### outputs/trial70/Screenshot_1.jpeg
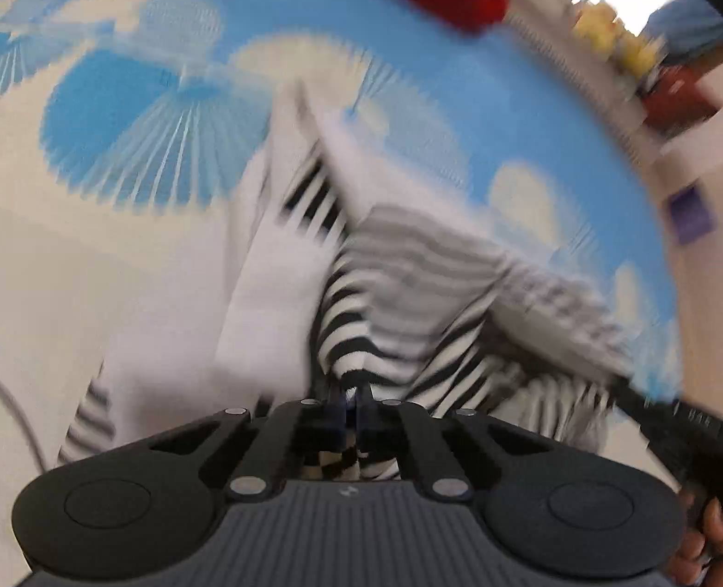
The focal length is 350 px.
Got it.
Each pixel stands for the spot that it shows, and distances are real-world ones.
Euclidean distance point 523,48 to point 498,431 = 995mm
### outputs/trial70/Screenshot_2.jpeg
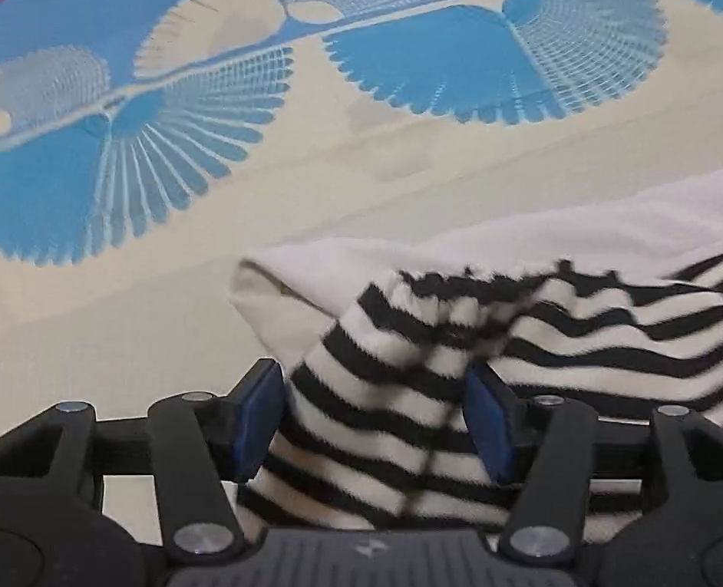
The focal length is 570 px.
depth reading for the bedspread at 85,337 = 283mm
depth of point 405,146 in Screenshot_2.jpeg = 321mm
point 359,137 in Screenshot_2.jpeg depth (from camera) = 331mm
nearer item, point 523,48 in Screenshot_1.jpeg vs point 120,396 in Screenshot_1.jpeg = Point 120,396 in Screenshot_1.jpeg
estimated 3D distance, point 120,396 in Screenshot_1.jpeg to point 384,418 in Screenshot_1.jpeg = 150mm
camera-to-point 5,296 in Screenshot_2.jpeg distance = 309mm
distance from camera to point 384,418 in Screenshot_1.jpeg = 102mm
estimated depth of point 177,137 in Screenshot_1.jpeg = 208mm
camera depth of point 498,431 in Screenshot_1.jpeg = 82mm
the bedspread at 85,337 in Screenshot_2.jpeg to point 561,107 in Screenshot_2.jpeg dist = 306mm
